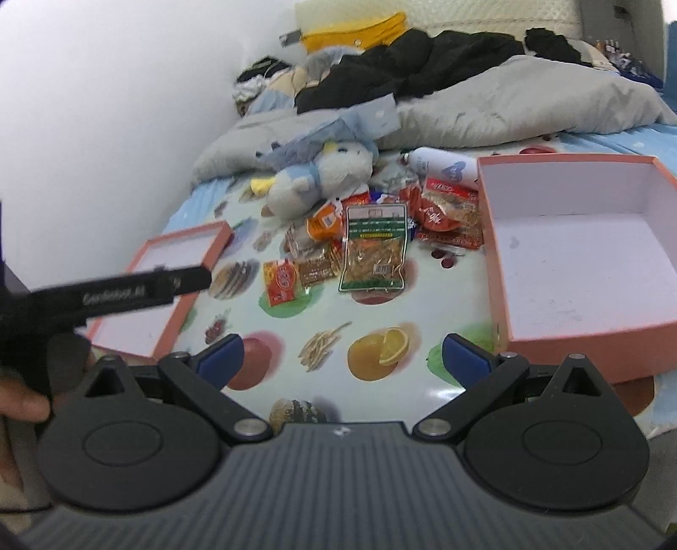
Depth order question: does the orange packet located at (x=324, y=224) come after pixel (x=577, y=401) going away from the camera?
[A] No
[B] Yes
B
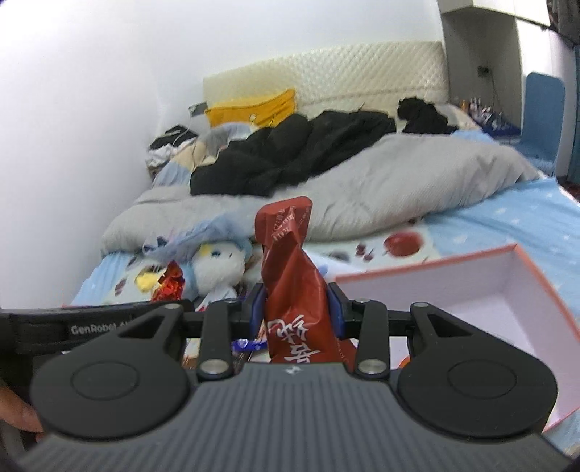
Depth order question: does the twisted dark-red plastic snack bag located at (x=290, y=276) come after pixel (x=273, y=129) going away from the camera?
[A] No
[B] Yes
A
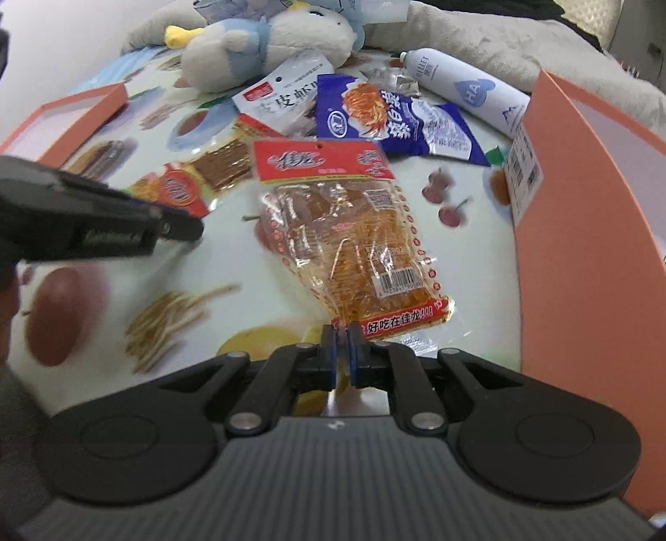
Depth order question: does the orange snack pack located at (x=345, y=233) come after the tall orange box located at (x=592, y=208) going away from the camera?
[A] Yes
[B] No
A
